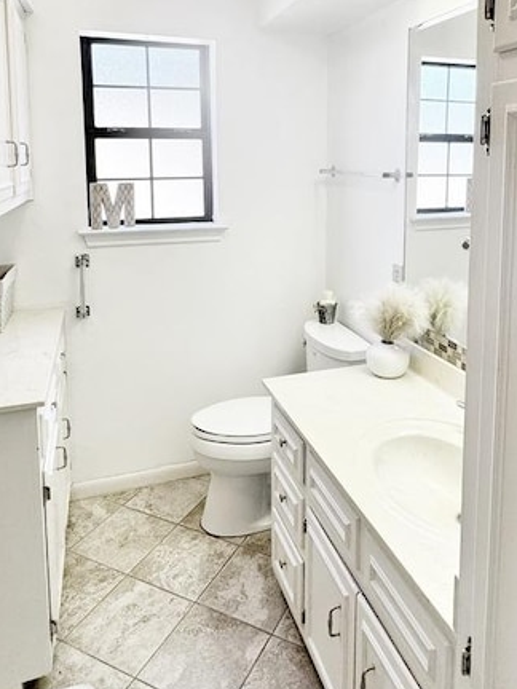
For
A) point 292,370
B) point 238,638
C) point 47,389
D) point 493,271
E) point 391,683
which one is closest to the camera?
point 493,271

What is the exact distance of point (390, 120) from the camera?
7.14ft

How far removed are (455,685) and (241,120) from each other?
2.33m

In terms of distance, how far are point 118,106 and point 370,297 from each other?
156 centimetres

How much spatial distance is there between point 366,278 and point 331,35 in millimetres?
1276

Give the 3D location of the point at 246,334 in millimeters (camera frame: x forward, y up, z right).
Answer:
(3042, 83, -54)

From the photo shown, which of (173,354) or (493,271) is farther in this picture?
(173,354)

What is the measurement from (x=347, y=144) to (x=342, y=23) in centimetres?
58

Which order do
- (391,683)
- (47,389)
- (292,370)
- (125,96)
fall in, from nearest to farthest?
(391,683), (47,389), (125,96), (292,370)

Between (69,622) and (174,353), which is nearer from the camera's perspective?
(69,622)

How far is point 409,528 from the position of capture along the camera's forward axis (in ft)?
4.43

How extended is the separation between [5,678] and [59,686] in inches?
6.7

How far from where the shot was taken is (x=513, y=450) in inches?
33.9

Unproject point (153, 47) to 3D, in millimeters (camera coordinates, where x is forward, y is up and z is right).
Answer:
(2543, 1464, -520)

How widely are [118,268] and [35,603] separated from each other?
1360 millimetres

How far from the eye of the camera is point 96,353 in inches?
111

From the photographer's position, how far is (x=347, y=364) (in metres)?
2.60

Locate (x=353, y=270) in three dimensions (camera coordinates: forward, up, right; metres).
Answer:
(2.72, 0.38, 0.47)

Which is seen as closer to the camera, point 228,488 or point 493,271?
point 493,271

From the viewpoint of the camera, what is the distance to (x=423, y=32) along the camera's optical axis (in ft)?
6.11

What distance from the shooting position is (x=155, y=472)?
309 cm

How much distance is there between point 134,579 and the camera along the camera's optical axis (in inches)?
98.1

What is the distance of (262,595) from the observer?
2.38 metres
